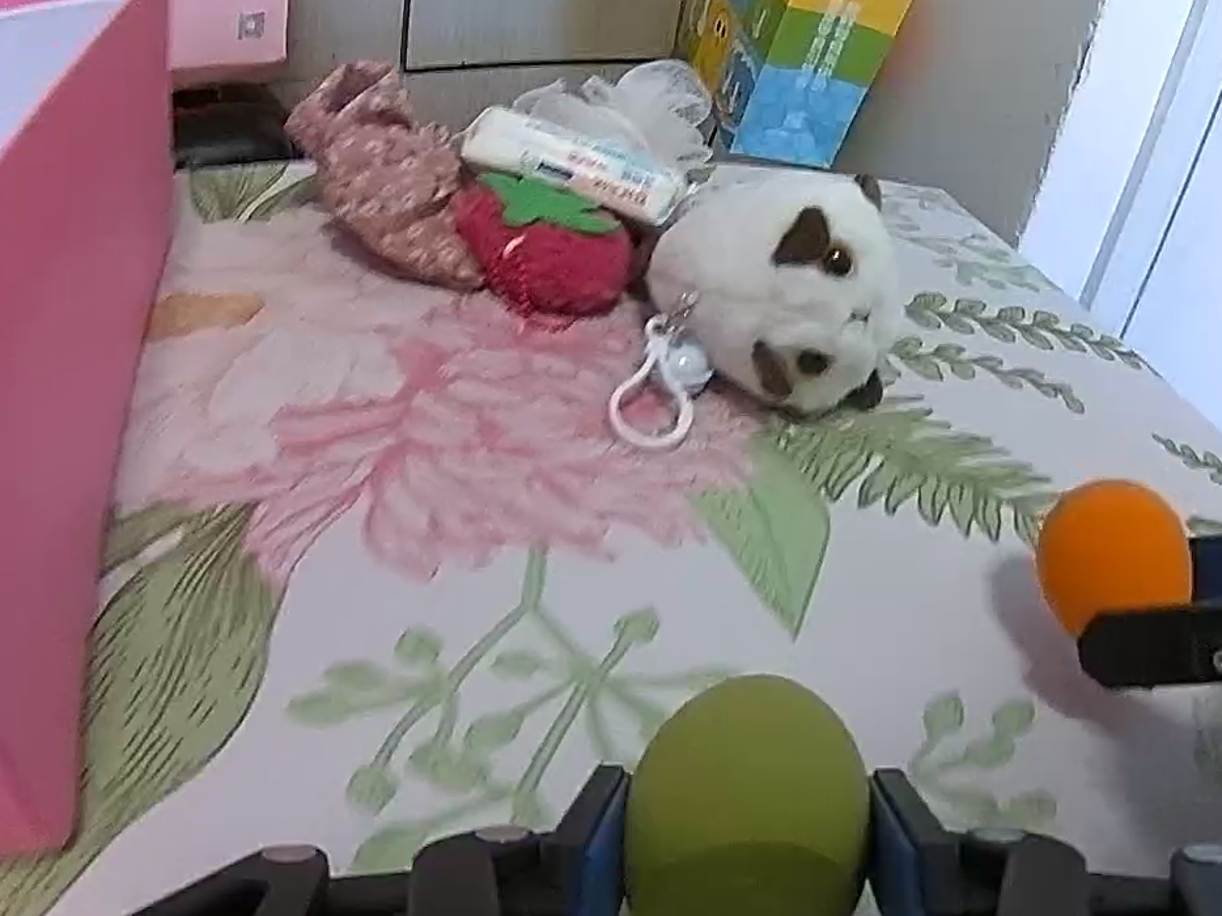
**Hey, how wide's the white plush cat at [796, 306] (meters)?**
0.083

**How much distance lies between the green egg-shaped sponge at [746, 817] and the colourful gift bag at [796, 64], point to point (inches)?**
30.6

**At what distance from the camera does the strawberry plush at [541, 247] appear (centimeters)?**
31.3

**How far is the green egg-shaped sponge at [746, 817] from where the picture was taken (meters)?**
0.133

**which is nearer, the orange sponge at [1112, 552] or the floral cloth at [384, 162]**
orange sponge

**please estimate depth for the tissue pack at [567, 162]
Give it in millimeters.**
327

